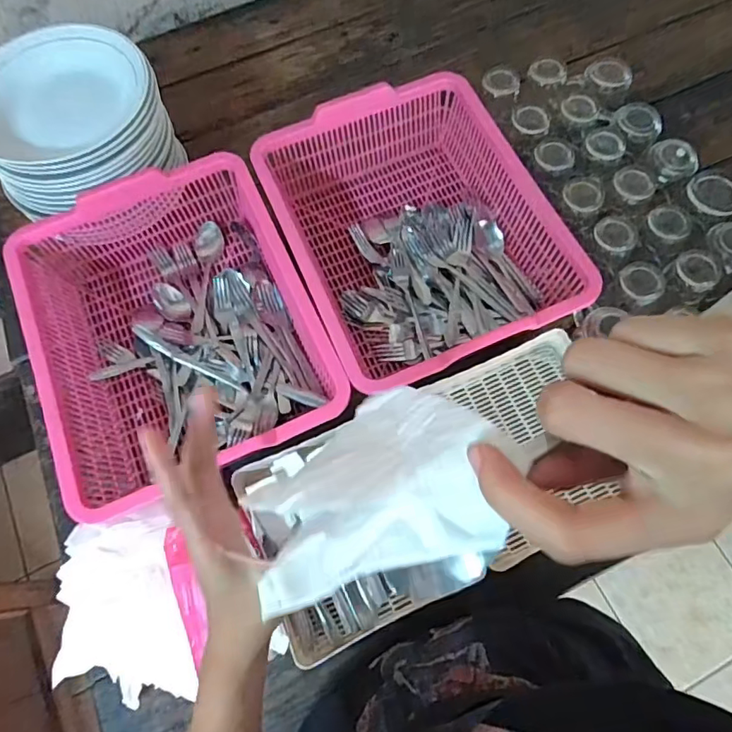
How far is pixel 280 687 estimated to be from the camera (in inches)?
22.09

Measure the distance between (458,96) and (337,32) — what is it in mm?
336

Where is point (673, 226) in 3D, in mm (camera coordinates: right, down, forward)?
(373, -170, 631)

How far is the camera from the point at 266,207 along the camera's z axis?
64.8cm

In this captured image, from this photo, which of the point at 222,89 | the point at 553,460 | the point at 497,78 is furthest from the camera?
the point at 222,89

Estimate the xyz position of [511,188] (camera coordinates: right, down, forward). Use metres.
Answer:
(0.187, -0.228, 0.672)

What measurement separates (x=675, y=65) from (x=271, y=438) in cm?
85.2

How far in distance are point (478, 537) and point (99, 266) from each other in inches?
27.93

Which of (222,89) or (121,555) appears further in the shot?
(222,89)

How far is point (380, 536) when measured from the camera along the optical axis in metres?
0.192

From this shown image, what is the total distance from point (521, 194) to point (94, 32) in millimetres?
562

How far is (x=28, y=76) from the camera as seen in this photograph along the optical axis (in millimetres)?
659

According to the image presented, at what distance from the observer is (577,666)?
38.2cm

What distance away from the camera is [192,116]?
846 mm

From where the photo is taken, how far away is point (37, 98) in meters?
0.671

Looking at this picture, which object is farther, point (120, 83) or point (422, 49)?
point (422, 49)

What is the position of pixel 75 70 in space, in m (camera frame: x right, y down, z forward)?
(-0.364, -0.369, 0.668)

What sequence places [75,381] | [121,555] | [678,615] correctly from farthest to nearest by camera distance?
[678,615] → [75,381] → [121,555]

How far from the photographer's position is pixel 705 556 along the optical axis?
121.5 centimetres

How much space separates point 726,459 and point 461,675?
31.4 centimetres

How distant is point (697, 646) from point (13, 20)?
5.827 ft

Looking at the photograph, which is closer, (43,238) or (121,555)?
(121,555)

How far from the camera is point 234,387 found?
2.183 ft
